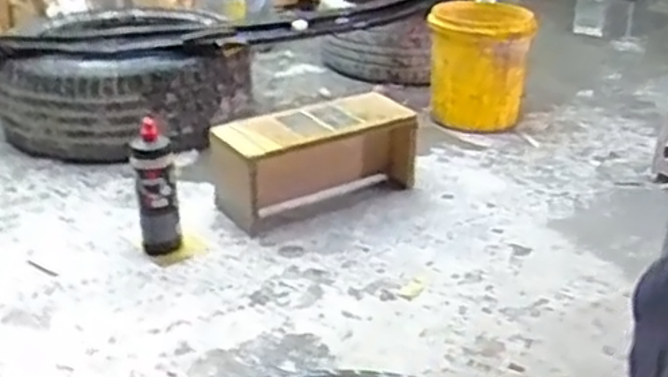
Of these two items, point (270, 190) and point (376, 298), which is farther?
point (270, 190)

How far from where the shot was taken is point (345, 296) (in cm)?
154.6

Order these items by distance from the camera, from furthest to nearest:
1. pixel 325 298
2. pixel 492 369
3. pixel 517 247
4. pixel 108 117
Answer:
pixel 108 117
pixel 517 247
pixel 325 298
pixel 492 369

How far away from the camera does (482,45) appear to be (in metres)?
2.208

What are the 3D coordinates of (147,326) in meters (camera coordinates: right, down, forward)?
(-0.329, 0.243, 1.461)

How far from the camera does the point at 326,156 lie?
1788 mm

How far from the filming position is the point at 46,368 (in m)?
1.353

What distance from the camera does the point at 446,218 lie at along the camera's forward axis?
183.3cm

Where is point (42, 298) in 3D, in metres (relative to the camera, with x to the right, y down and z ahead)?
(-0.545, 0.205, 1.553)

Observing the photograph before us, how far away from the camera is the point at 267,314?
1497mm

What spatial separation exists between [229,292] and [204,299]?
5.1cm

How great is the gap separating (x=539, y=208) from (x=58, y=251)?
1.049 meters

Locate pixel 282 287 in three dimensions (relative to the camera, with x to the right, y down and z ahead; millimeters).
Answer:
(-99, 189, 1569)

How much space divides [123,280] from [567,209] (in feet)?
3.238

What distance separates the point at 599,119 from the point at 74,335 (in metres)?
1.627

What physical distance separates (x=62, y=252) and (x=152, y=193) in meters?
0.231

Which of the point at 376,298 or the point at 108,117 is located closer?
the point at 376,298

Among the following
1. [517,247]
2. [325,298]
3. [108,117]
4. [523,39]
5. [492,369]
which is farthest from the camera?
[523,39]

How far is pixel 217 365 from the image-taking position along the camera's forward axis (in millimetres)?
1365

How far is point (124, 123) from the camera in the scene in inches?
80.81

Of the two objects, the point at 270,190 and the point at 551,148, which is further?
the point at 551,148

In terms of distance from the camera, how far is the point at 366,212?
1.840 m

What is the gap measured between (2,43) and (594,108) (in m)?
1.690
